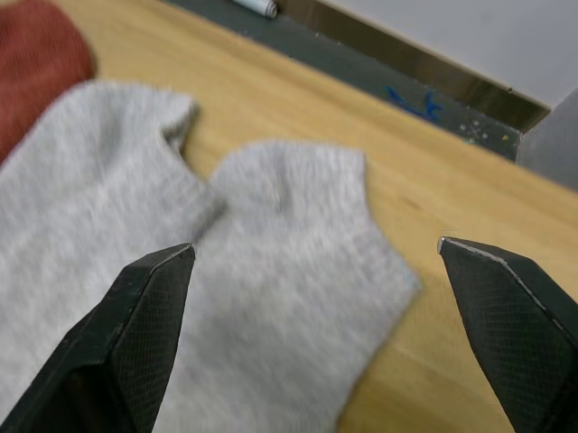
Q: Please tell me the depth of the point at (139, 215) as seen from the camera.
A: 0.126m
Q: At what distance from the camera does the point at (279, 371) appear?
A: 0.109m
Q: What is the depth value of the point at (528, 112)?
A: 0.941m
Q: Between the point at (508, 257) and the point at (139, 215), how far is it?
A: 0.113m
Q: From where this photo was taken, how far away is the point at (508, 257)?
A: 0.077m
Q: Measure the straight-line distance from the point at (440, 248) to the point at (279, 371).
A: 0.062m
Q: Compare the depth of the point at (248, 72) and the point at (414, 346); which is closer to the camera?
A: the point at (414, 346)
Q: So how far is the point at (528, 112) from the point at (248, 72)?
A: 1.049m
